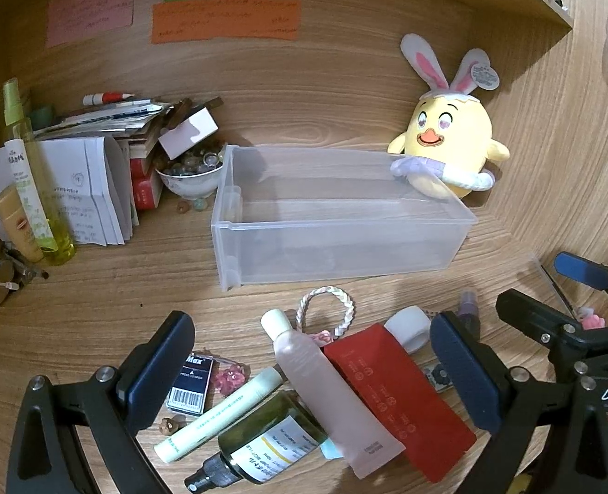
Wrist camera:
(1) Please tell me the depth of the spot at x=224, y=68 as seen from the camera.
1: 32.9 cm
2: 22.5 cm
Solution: 1: 32.9 cm
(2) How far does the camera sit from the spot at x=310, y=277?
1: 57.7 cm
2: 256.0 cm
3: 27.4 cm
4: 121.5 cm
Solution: 3: 27.4 cm
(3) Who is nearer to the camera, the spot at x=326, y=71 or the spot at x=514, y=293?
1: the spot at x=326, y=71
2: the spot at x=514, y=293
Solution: 2: the spot at x=514, y=293
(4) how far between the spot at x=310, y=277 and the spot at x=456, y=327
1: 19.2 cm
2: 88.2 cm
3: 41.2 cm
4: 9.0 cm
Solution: 1: 19.2 cm
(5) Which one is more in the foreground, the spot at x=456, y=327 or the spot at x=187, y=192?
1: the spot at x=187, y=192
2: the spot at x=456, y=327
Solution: 2: the spot at x=456, y=327
